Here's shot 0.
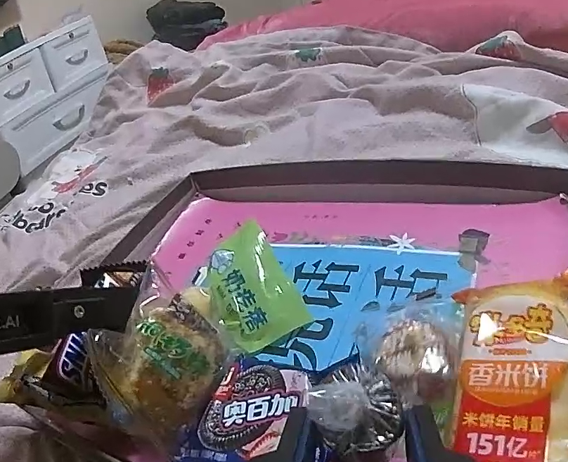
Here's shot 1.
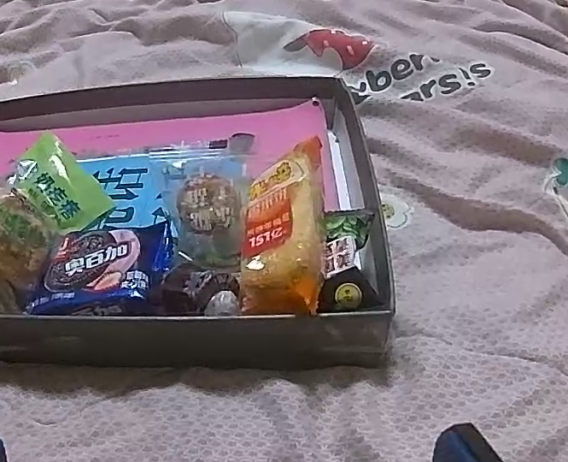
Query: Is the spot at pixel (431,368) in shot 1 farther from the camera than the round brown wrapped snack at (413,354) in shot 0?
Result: yes
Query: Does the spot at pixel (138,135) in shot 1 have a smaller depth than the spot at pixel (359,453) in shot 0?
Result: no
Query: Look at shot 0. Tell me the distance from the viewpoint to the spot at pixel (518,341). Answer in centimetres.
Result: 10.9
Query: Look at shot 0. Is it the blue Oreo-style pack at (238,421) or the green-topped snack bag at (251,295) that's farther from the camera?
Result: green-topped snack bag
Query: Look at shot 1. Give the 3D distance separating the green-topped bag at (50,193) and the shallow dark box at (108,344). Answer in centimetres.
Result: 12.5
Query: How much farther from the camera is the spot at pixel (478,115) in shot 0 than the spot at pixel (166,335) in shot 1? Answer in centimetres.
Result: 11.6
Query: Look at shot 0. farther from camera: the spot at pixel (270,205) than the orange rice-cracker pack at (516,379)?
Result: yes
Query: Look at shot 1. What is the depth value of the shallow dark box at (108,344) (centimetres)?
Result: 21.5
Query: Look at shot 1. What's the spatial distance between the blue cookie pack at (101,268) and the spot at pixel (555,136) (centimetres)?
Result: 31.3
